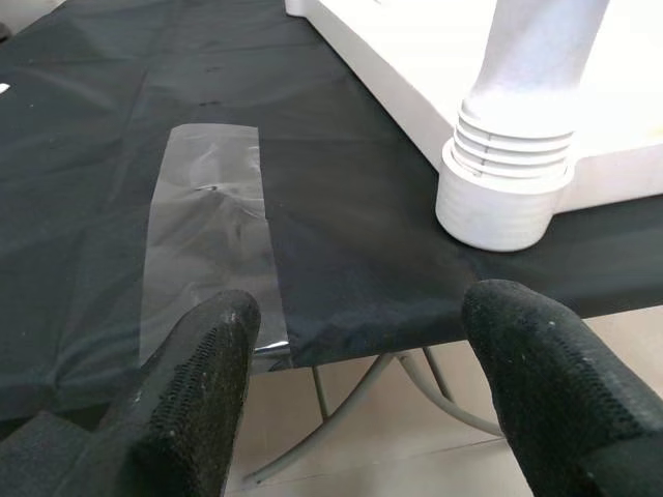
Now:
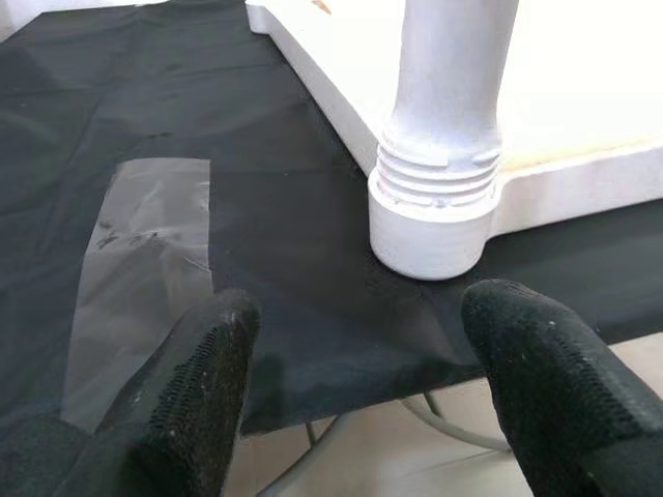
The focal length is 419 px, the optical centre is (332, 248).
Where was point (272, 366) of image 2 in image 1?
[327, 305]
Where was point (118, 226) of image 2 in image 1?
[179, 180]
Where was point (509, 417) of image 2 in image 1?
on the gripper
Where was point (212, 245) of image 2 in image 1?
[267, 201]
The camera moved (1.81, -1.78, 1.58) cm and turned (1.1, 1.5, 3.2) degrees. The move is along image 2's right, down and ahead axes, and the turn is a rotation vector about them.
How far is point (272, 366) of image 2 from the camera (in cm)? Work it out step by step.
Same point in image 1: (327, 305)
Lens distortion: small
With the camera's turn undone = (327, 305) rotated by (-1.1, -1.5, -3.2) degrees = (319, 314)
Shift in y = 314 − 366 = -52 px
Pixels from centre = 314 − 248 = 66 px
Depth = (focal length × move down − pixels from centre × move ahead) ÷ shift = (419 × (-1.78) − 66 × 1.58) ÷ (-52) = (-745.82 − 104.28) ÷ (-52) = -850.1 ÷ (-52) = 16.3 cm
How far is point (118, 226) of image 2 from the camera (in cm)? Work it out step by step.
Same point in image 1: (179, 180)
Lens distortion: small
With the camera's turn undone = (179, 180) rotated by (-1.1, -1.5, -3.2) degrees = (164, 197)
Shift in x = 164 − 118 = 46 px
Pixels from centre = 164 − 332 = -168 px
Depth = (focal length × move right − pixels from centre × move ahead) ÷ shift = (419 × 1.81 − (-168) × 1.58) ÷ 46 = (758.39 − (-265.44)) ÷ 46 = 1023.83 ÷ 46 = 22.3 cm
